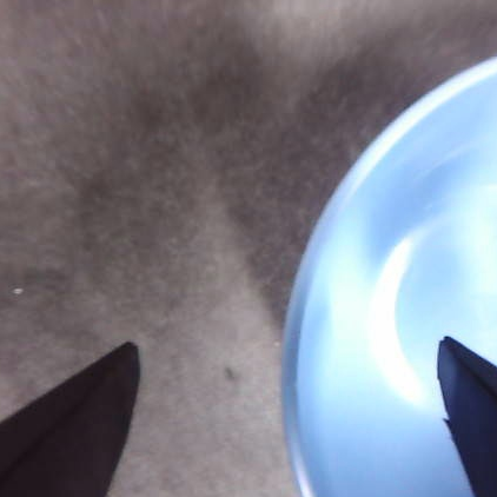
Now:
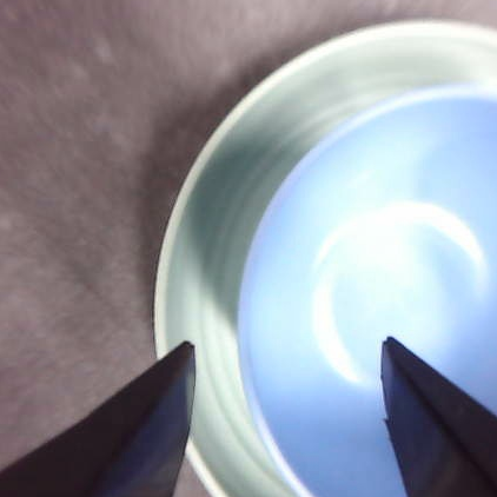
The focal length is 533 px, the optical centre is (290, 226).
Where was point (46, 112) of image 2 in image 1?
out of view
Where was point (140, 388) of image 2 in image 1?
on the gripper
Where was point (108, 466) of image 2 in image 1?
on the gripper
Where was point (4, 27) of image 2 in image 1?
out of view
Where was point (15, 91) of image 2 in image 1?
out of view
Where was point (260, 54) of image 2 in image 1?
out of view
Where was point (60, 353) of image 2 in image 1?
out of view
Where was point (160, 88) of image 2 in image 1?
out of view
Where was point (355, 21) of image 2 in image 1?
out of view
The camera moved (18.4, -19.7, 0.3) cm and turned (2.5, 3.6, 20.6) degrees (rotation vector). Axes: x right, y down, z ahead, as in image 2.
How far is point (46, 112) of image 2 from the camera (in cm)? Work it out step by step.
Match in image 1: out of view, so can't triangulate
Depth by eye ≈ 19.0 cm
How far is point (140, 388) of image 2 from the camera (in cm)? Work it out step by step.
Match in image 1: it moves with the camera, so can't triangulate
Depth by eye ≈ 9.8 cm
